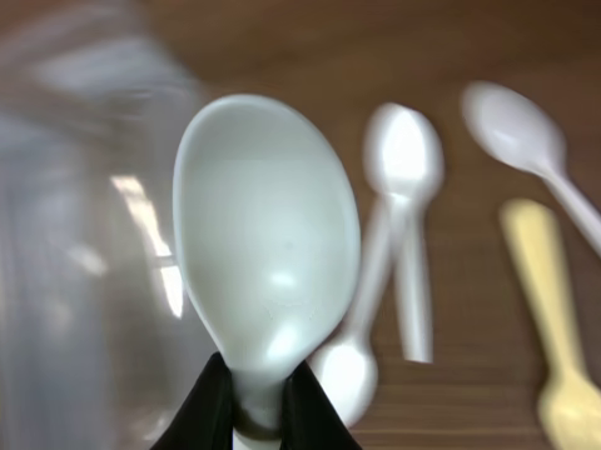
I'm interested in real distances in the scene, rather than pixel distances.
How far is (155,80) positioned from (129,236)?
0.132m

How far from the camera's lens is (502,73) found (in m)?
0.270

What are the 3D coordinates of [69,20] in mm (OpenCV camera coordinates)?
(-208, -185, 344)

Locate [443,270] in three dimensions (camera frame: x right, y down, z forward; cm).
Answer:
(9.3, 3.0, 27.6)

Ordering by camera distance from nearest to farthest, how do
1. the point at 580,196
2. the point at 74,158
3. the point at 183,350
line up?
the point at 580,196
the point at 183,350
the point at 74,158

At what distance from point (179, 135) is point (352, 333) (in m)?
0.201

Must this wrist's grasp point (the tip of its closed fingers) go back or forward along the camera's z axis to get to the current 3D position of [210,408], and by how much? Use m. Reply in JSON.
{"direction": "back", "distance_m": 0.029}

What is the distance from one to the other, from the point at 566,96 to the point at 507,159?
0.049m

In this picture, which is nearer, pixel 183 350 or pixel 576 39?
pixel 576 39

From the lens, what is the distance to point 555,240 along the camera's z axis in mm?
263

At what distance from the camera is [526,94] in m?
0.267

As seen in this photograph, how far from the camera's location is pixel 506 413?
10.54 inches

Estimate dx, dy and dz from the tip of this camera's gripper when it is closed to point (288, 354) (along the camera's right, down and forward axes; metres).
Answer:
(0.007, -0.004, 0.000)

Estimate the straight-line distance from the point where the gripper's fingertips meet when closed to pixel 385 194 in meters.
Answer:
0.209

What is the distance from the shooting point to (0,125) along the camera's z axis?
0.361m

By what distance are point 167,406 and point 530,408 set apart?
257 mm

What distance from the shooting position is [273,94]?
303mm

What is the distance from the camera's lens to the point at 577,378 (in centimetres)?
25.9

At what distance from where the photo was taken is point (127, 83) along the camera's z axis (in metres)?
0.329

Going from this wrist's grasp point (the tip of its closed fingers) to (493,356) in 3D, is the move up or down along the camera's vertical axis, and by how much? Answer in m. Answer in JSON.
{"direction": "down", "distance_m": 0.049}

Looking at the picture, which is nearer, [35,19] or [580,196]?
[580,196]

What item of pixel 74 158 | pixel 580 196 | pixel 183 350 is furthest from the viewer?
pixel 74 158

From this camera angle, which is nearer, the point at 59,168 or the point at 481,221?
the point at 481,221

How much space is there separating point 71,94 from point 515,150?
35.2cm

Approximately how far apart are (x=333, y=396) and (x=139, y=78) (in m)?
0.293

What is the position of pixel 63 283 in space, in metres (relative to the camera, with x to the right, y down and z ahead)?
(-0.213, 0.052, 0.343)

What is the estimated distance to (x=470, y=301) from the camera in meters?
0.273
